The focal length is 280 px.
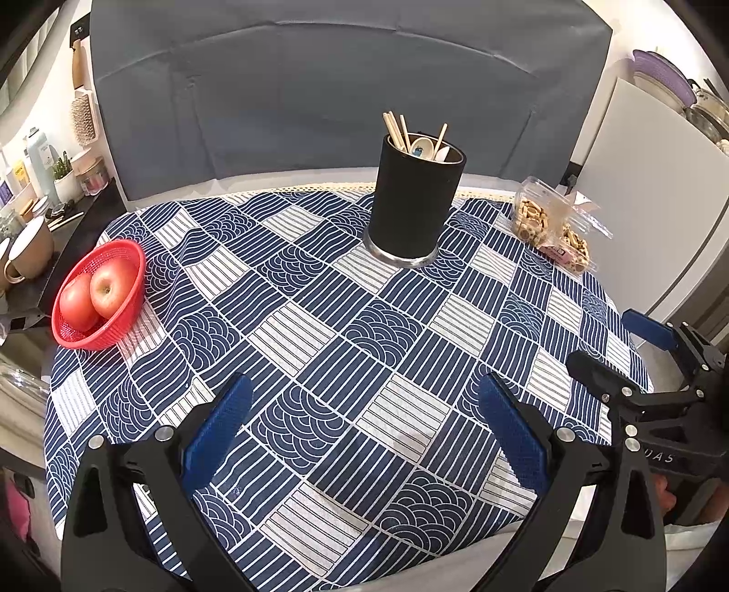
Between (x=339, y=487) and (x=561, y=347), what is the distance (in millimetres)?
355

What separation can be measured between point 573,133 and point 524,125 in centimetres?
20.5

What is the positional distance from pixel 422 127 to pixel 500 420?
1.901 ft

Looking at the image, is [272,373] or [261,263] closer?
[272,373]

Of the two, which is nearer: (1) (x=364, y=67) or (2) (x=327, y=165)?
(1) (x=364, y=67)

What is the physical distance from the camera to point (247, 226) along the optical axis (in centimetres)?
41.6

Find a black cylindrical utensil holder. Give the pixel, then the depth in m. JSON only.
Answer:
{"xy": [413, 205], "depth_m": 0.325}

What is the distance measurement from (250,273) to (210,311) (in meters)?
0.075

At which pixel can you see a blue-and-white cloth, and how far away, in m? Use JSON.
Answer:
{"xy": [346, 319], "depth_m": 0.331}

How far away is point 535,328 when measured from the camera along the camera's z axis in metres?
0.355

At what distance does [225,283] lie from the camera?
0.340 meters

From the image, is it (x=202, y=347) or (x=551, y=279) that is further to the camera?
(x=551, y=279)

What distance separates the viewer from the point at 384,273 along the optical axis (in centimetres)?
38.3

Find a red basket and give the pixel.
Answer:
(73, 337)

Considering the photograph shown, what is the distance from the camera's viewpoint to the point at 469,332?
335mm

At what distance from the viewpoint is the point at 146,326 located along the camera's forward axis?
0.912ft

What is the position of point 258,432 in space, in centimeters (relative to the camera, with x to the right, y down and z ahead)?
(-10.2, 13.1, 23.5)

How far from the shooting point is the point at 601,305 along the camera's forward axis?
40.8 cm

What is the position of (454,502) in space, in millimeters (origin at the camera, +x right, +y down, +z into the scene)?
(89, 201, 208)

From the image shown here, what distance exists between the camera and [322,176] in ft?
1.783
